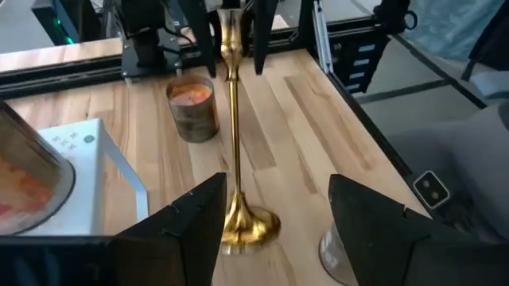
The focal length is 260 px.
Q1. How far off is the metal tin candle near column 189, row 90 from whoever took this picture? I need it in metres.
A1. Roughly 0.428 metres from the viewpoint.

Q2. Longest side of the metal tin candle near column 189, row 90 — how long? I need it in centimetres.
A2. Best guess, 11.6 centimetres.

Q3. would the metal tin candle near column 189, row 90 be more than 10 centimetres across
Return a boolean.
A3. false

